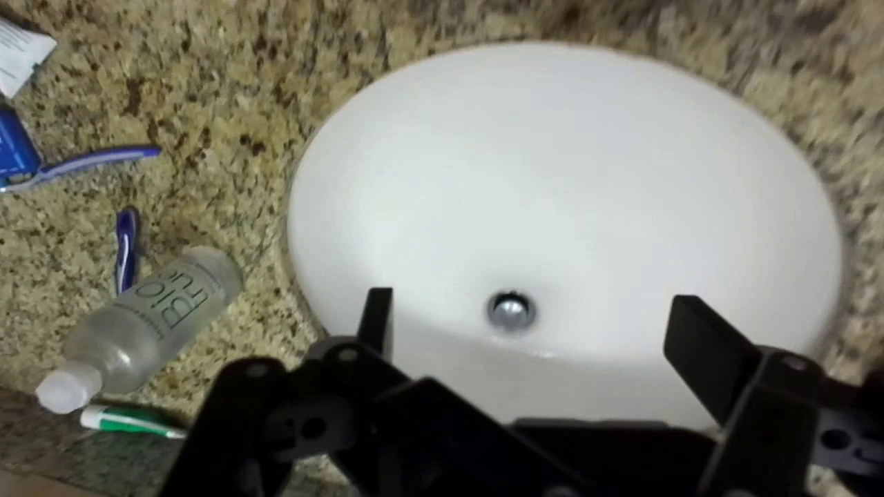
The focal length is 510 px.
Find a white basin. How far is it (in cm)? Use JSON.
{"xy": [544, 170], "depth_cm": 37.4}
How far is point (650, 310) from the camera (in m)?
0.403
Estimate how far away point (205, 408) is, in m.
0.095
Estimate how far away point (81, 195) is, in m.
0.437
